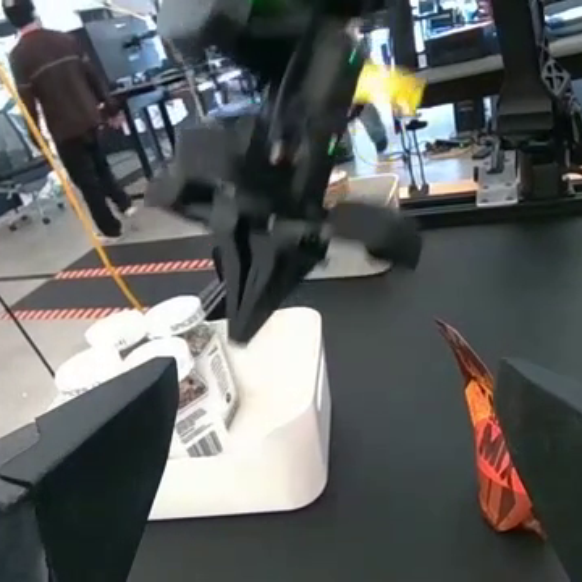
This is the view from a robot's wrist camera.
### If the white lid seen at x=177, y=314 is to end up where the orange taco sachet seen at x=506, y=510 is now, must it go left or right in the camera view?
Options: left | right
right

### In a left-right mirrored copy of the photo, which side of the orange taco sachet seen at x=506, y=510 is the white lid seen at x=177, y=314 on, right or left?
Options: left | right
right

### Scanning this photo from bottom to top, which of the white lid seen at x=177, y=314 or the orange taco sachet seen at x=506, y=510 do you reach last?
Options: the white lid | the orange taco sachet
the white lid

